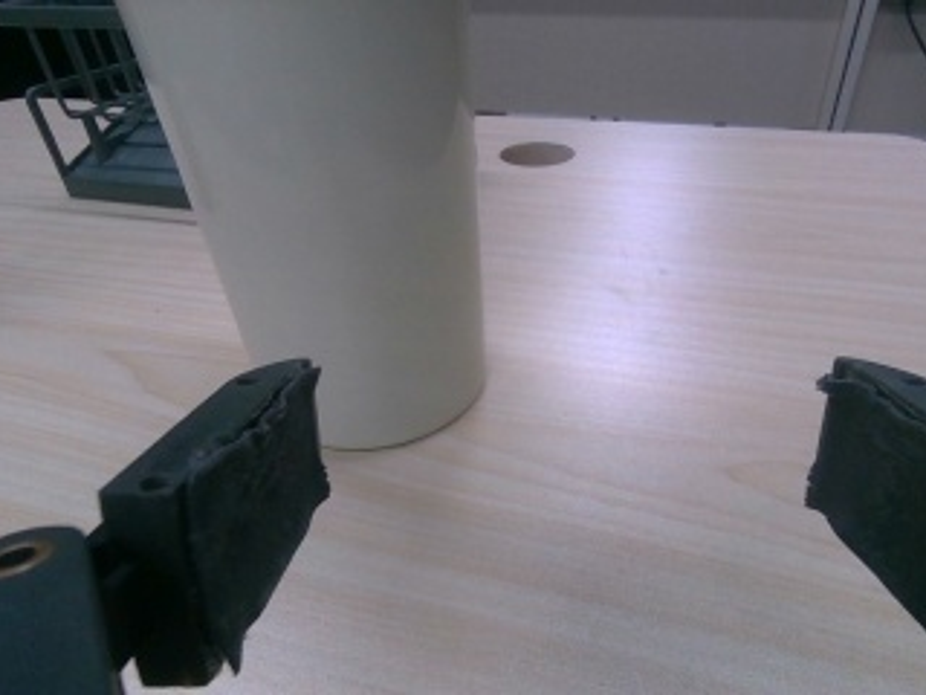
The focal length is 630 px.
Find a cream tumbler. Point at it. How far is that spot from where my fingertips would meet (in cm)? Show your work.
Where the fingertips would meet: pixel (558, 384), depth ≈ 11.2 cm
Cream tumbler: pixel (308, 91), depth ≈ 13.1 cm
Forward = object depth − fingertip depth = 13.1 − 11.2 = 1.9 cm
Right of the fingertips ≈ -5.1 cm
Down from the fingertips ≈ -6.0 cm
Straight-line distance = √(forward² + right² + down²) = √(1.9² + (-5.1)² + (-6.0)²) = 8.1 cm
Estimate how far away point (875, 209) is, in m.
0.33
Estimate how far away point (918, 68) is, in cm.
130.3
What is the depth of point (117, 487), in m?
0.06
